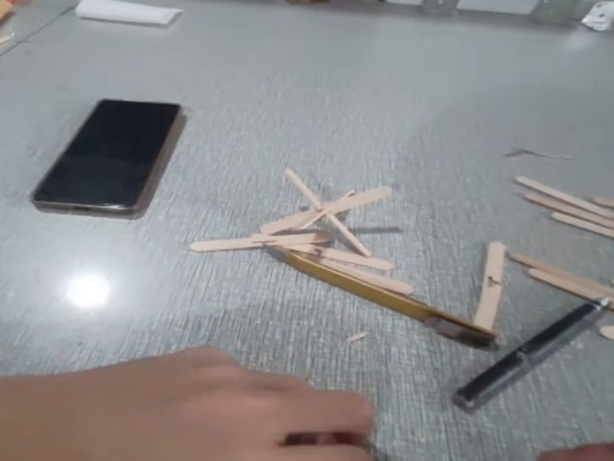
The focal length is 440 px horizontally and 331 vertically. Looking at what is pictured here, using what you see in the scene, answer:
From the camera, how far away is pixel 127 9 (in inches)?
20.63

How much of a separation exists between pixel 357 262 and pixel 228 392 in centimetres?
15.6

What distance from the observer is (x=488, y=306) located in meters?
0.284

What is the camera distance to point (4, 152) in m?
0.316

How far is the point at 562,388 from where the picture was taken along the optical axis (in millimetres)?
256

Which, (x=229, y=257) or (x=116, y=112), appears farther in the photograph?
(x=116, y=112)

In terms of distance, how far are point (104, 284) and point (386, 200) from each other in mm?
210

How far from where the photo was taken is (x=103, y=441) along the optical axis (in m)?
0.135

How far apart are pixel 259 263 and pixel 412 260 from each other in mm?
100

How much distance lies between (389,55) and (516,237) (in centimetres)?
33.9

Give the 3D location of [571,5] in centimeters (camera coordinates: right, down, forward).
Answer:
(36.1, -41.7, 64.5)

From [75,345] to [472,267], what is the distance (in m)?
0.245

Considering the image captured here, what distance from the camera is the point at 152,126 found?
348 mm

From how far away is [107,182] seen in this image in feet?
0.988

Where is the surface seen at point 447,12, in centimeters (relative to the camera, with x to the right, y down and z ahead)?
(19.8, -41.9, 64.3)

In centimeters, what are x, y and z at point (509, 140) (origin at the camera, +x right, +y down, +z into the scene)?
(17.5, -10.7, 41.5)

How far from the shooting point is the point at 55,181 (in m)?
0.295

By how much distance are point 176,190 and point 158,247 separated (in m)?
0.068

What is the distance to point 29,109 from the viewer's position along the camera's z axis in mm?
358
